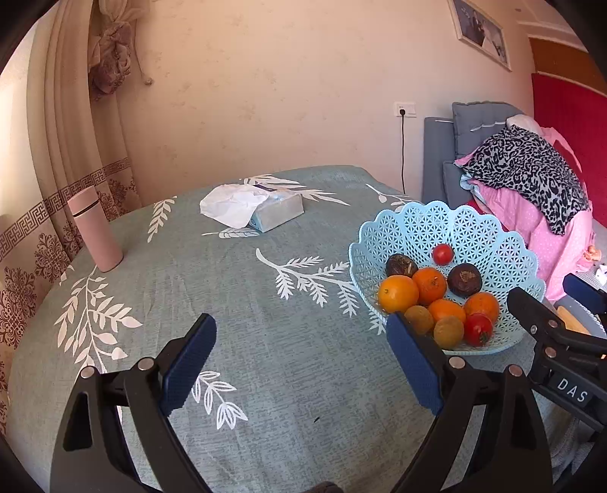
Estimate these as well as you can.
> Pixel column 211, row 202 is how far from pixel column 217, row 90?
[a] 61.1 in
[b] 32.5 in
b
> What's the z-distance of pixel column 363, row 103 from the camera?
[a] 41.6 in
[b] 69.4 in
a
> Please report the distance between the lens and pixel column 217, row 90.
[a] 56.9 in
[b] 32.9 in
b
> Depth of pixel column 384, row 372 from the viewer?
[a] 14.3 in
[b] 3.0 in
[c] 6.6 in
[d] 31.2 in
c
